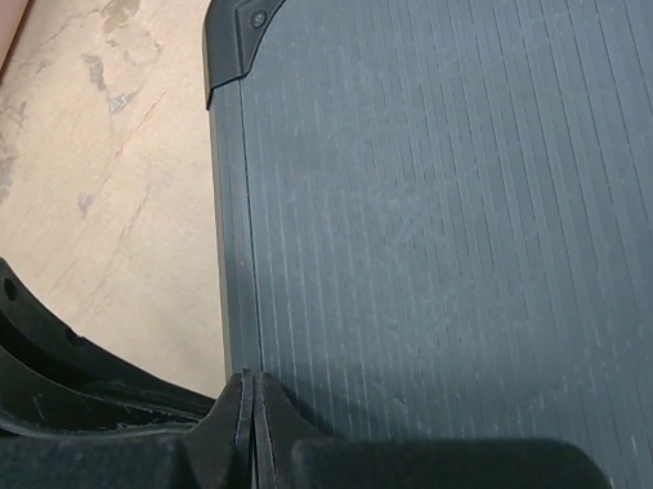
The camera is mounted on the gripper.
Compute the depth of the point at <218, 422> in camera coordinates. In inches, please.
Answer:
3.9 inches.
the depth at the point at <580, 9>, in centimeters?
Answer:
I'd say 12.5 centimeters.
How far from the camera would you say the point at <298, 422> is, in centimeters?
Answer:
Around 10.1 centimeters.
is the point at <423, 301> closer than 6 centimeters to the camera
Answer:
no
